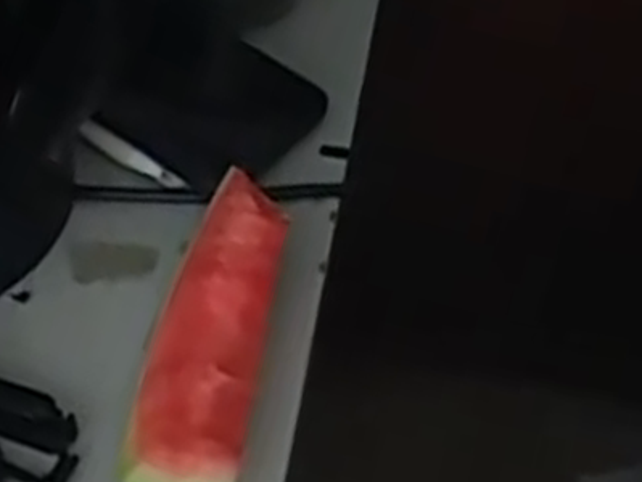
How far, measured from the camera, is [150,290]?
19.83 inches

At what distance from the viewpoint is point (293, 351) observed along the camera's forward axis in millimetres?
495

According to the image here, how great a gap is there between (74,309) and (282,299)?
8.4 cm

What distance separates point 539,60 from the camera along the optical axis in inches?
27.97

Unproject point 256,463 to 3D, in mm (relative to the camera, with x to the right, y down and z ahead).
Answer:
(-24, 82, 468)

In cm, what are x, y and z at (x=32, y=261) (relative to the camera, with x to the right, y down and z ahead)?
(-11.7, 0.8, 50.3)

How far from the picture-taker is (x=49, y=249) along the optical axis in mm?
506

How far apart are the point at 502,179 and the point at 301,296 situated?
33.5 cm

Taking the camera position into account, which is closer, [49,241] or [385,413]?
[49,241]

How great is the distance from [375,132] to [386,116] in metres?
0.020

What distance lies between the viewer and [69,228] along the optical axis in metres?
0.528

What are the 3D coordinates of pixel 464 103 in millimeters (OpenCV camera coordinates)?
(87, -84, 759)

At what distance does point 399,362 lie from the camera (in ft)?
3.533

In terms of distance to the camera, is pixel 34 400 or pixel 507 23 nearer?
pixel 34 400

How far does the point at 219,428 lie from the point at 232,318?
54 millimetres

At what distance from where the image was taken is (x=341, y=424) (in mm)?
1056

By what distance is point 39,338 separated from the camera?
480mm

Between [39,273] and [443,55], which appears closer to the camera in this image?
[39,273]

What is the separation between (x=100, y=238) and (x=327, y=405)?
0.557m

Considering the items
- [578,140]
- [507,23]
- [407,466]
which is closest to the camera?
[507,23]

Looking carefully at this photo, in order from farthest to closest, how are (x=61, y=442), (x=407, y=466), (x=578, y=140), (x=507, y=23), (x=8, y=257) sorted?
(x=407, y=466)
(x=578, y=140)
(x=507, y=23)
(x=8, y=257)
(x=61, y=442)

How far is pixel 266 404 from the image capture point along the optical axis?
0.492 metres
